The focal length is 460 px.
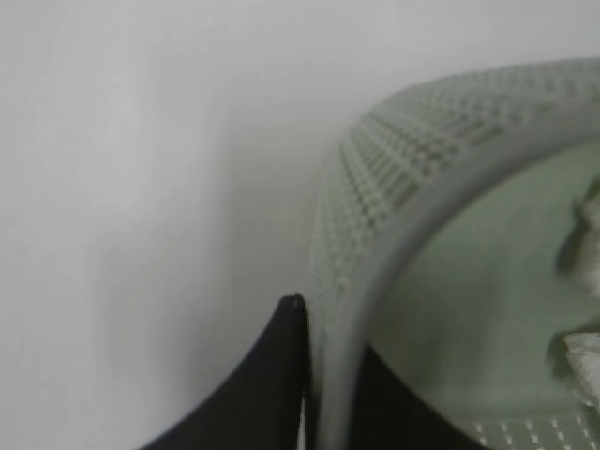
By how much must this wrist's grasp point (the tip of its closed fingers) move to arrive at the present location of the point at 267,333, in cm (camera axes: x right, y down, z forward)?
(-1.0, -0.9, -2.3)

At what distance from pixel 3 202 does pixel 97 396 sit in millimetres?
90

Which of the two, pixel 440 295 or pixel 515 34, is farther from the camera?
pixel 515 34

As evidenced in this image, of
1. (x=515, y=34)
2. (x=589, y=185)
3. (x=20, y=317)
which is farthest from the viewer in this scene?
(x=515, y=34)

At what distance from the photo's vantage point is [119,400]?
204 mm

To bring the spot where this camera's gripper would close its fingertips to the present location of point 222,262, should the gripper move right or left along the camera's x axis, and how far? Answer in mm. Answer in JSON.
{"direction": "left", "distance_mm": 37}

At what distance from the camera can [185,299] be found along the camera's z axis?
0.659 ft

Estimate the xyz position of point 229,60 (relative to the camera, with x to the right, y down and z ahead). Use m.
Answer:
(-0.028, -0.059, 0.183)

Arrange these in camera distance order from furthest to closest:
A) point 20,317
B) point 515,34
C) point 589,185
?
point 515,34 > point 20,317 > point 589,185

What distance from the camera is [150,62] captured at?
176mm

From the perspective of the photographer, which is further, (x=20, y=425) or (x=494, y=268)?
(x=20, y=425)

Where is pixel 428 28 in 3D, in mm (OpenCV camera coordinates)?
(56, -78, 201)

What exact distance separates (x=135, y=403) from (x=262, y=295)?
0.239 feet

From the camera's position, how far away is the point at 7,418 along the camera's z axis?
7.62 inches

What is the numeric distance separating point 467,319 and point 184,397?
129 millimetres

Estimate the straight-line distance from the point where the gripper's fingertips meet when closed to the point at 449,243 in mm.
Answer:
72

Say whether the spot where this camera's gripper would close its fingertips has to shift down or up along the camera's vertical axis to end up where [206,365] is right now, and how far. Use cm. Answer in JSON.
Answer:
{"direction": "down", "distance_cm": 3.6}

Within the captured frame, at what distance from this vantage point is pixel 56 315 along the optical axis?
189 mm

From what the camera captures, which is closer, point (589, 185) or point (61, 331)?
point (589, 185)

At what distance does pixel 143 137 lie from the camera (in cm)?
18.1

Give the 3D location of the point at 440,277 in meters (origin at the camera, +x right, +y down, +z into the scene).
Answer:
(0.052, 0.025, 0.170)

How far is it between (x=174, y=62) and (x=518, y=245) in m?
0.146

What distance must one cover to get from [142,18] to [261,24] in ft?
0.146

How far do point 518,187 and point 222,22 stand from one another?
125 mm

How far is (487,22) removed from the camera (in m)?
0.207

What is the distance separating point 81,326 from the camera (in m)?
0.192

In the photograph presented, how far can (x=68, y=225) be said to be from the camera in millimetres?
182
